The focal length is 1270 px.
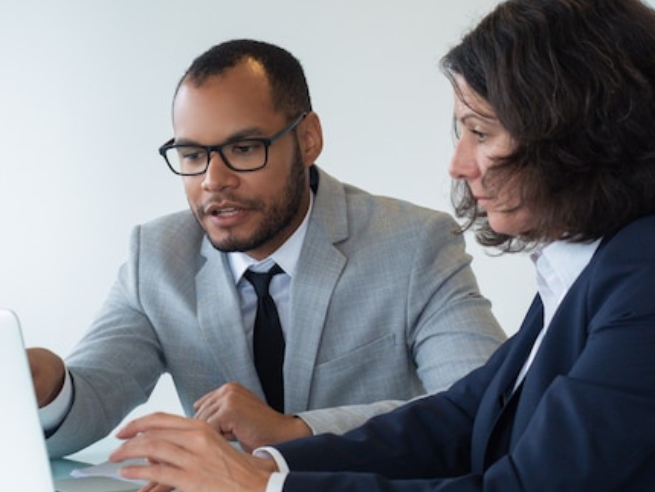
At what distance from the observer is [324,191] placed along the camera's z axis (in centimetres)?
253

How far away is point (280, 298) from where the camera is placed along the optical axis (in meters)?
2.45

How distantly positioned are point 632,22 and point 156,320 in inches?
48.2

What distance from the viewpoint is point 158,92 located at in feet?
16.1

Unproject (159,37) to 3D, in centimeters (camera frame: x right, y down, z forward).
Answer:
(-65, -80, 488)

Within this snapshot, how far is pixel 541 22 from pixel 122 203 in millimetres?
3574

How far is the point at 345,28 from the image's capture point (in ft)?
15.0

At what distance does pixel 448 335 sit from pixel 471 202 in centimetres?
51

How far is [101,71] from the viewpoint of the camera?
496cm

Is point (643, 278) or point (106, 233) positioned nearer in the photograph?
point (643, 278)

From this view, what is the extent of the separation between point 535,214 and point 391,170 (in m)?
2.97

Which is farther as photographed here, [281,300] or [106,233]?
[106,233]

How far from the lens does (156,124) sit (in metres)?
4.90

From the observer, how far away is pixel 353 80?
4.57 metres

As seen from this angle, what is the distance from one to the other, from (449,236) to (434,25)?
6.97 feet

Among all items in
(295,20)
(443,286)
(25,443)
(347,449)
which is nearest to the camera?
(25,443)

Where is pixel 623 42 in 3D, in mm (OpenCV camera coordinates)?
(357, -246, 1534)

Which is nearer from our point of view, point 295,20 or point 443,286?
point 443,286

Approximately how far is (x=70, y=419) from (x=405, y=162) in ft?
8.67

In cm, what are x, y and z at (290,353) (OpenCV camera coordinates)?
(-7, 20, 236)

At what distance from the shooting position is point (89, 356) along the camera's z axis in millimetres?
2308

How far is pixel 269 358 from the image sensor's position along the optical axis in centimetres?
240

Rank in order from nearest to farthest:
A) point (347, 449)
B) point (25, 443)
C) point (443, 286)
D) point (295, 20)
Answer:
point (25, 443), point (347, 449), point (443, 286), point (295, 20)
